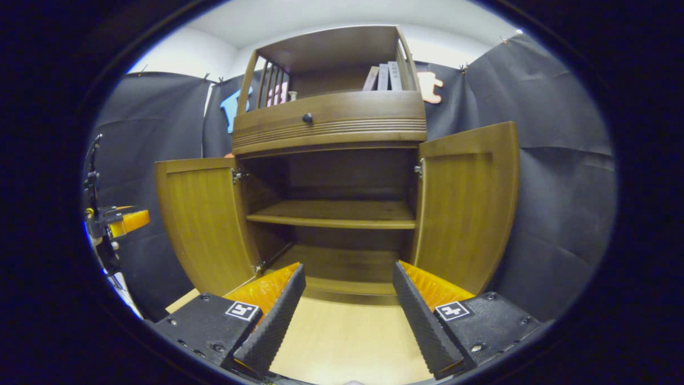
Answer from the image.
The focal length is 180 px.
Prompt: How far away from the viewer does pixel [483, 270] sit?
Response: Roughly 13.6cm from the viewpoint.

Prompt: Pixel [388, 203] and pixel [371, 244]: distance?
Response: ~31.4cm

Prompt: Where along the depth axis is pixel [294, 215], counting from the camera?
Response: Approximately 56.0cm.

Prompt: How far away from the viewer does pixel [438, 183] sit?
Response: Around 29.8cm.

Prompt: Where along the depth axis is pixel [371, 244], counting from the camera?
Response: 87.7cm from the camera.

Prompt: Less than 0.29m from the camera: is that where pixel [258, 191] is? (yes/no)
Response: No

